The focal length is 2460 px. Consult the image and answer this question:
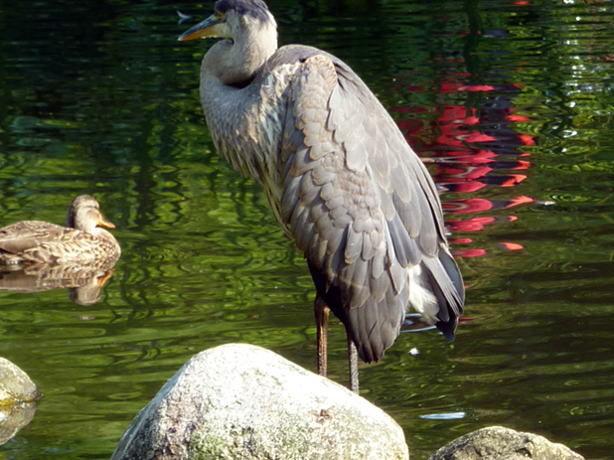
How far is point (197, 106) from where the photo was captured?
90.8 feet

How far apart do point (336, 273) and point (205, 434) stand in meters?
2.44

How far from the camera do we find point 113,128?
26.3 meters

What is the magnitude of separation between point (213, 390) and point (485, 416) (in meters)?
2.51

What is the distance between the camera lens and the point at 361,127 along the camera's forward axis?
37.9 ft

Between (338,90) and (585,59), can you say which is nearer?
(338,90)

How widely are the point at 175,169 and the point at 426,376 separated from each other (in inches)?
409

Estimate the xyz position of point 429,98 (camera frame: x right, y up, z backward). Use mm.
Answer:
(1358, 1451, -27264)

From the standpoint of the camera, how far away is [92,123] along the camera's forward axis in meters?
26.8

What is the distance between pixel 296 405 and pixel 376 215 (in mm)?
2279

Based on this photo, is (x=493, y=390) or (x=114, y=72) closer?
(x=493, y=390)

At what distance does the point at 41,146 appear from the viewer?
25027mm

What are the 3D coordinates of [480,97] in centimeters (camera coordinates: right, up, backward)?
(190, 145, -2697)

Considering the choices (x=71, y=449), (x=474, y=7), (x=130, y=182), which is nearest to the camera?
(x=71, y=449)

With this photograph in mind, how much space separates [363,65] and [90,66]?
14.6ft

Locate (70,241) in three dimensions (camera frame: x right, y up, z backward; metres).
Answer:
(-1.77, -0.09, -18.34)

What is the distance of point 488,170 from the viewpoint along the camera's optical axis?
70.1ft

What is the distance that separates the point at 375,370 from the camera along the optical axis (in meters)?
13.1

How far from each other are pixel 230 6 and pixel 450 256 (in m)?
1.91

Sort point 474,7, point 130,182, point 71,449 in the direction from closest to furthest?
point 71,449 < point 130,182 < point 474,7

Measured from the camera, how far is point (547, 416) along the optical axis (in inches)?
458

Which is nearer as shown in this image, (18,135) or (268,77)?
(268,77)

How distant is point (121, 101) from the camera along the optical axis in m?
28.9
